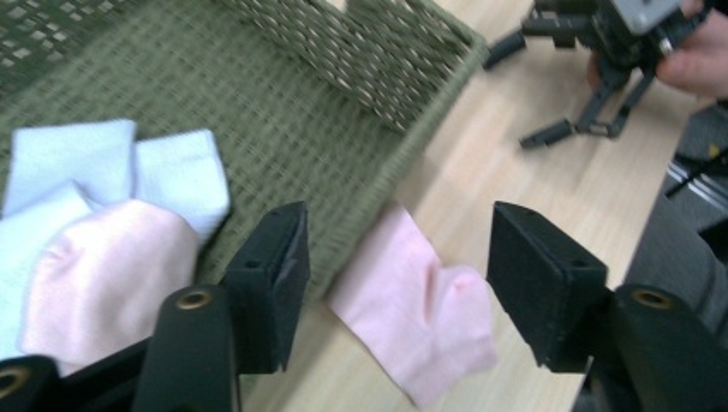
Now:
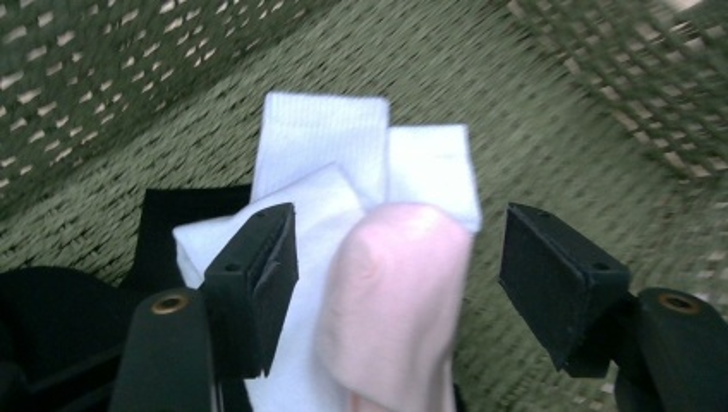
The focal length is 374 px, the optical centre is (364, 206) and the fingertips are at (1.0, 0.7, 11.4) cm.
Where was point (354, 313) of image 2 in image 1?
[38, 293]
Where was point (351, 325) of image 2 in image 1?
[35, 302]
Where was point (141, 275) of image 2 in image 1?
out of view
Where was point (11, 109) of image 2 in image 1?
out of view
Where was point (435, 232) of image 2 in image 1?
[138, 220]
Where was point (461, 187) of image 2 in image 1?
[210, 181]
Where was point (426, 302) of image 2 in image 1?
[120, 275]
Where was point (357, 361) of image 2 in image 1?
[39, 331]
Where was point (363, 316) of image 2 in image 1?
[47, 294]
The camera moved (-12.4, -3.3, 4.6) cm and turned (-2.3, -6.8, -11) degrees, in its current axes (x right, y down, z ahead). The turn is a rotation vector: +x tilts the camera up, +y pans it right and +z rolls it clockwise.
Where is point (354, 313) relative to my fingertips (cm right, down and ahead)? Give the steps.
In image 1: (38, 293)
Lens distortion: small
With the camera's turn undone = (38, 293) rotated by (2.3, 6.8, 11) degrees = (102, 217)
Disparity in x = 102 - 354 = -252 px
Pixels from centre = 102 - 364 = -262 px
Depth = (focal length × move right - pixels from centre × move ahead) / disparity = (374 × (-12.4) - (-262) × 4.6) / (-252) = (-4637.6 - (-1205.2)) / (-252) = -3432.4 / (-252) = 13.6 cm
Right of the camera = (x - centre x) × depth / focal length = (354 - 364) × 13.6 / 374 = -0.4 cm
Down from the camera = (y - centre y) × depth / focal length = (313 - 206) × 13.6 / 374 = 3.9 cm
Offset = (right, down, depth) - fingertips = (-0.4, 3.9, 13.6) - (1.0, 0.7, 11.4) = (-1.4, 3.2, 2.2) cm
Between the fingers? no
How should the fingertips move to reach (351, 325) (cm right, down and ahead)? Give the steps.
In image 1: (35, 302)
Lens distortion: small
With the camera's turn undone = (35, 302) rotated by (2.3, 6.8, 11) degrees = (99, 224)
Disparity in x = 99 - 351 = -252 px
Pixels from centre = 99 - 364 = -265 px
Depth = (focal length × move right - pixels from centre × move ahead) / disparity = (374 × (-12.4) - (-265) × 4.6) / (-252) = (-4637.6 - (-1219)) / (-252) = -3418.6 / (-252) = 13.6 cm
Right of the camera = (x - centre x) × depth / focal length = (351 - 364) × 13.6 / 374 = -0.5 cm
Down from the camera = (y - centre y) × depth / focal length = (325 - 206) × 13.6 / 374 = 4.3 cm
Offset = (right, down, depth) - fingertips = (-0.5, 4.3, 13.6) - (1.0, 0.7, 11.4) = (-1.5, 3.6, 2.2) cm
Between the fingers? no
